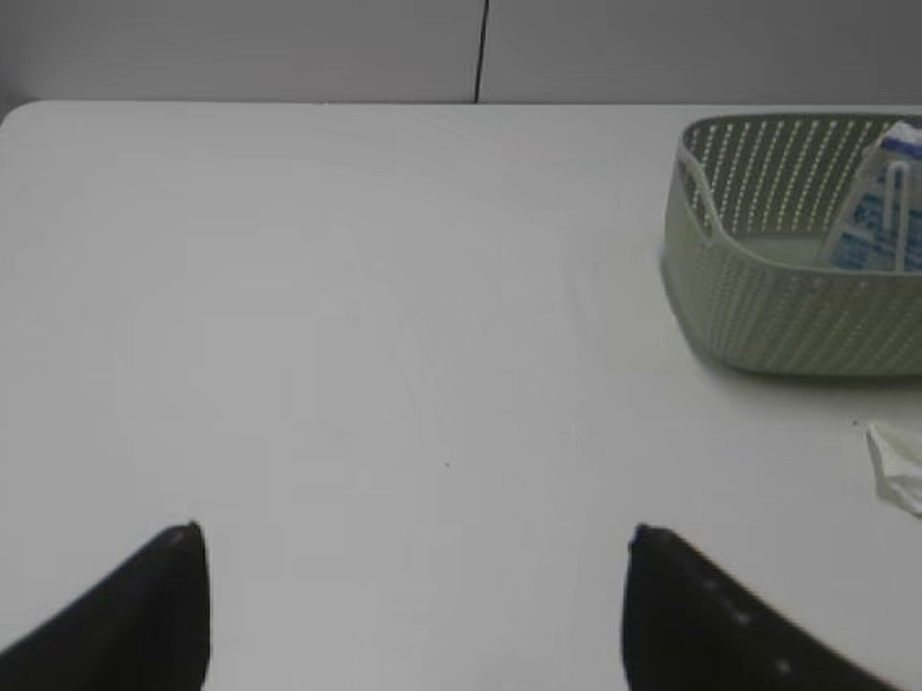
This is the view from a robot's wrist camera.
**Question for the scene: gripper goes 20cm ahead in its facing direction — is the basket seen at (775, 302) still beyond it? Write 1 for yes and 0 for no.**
1

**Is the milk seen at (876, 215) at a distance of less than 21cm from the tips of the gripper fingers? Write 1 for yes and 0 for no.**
0

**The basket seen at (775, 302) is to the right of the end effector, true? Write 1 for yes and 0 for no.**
1

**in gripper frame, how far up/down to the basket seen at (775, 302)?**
4.6cm down

